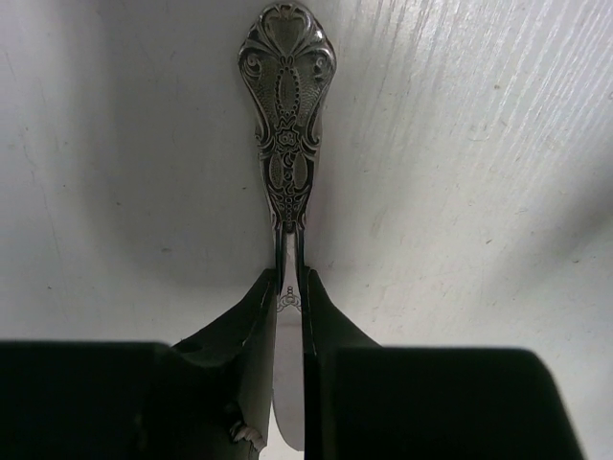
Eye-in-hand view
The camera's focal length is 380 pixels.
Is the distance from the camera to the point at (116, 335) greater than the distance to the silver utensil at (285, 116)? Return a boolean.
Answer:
true
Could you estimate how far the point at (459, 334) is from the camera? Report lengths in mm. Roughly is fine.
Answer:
I'd estimate 170 millimetres.
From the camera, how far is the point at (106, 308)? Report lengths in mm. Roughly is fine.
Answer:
I'd say 158 millimetres.
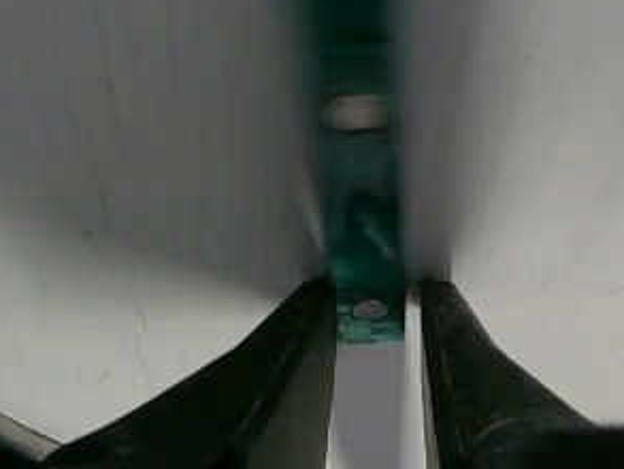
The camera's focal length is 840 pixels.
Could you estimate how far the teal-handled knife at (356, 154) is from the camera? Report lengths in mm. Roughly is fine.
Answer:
I'd estimate 121 millimetres.
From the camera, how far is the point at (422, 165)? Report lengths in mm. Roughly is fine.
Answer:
I'd say 123 millimetres.
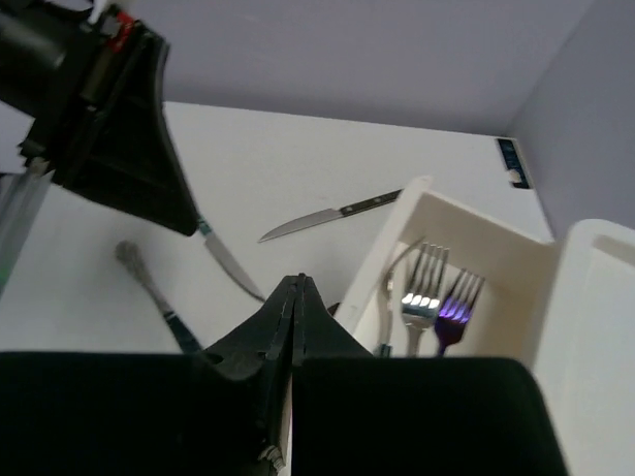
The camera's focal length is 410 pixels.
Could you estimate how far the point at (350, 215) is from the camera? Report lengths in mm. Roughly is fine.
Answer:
I'd estimate 559 millimetres.
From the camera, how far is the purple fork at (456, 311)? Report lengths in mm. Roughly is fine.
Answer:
I'd say 315 millimetres.
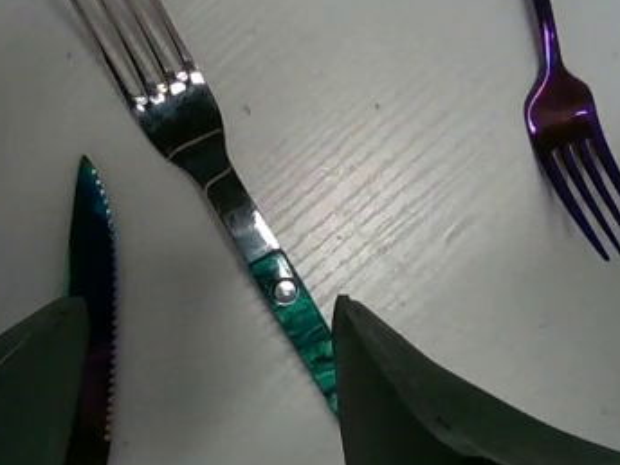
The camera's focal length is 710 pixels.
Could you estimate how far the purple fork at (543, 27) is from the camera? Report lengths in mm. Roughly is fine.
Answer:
I'd estimate 231 millimetres.
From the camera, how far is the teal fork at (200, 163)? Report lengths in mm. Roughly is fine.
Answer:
I'd say 212 millimetres.
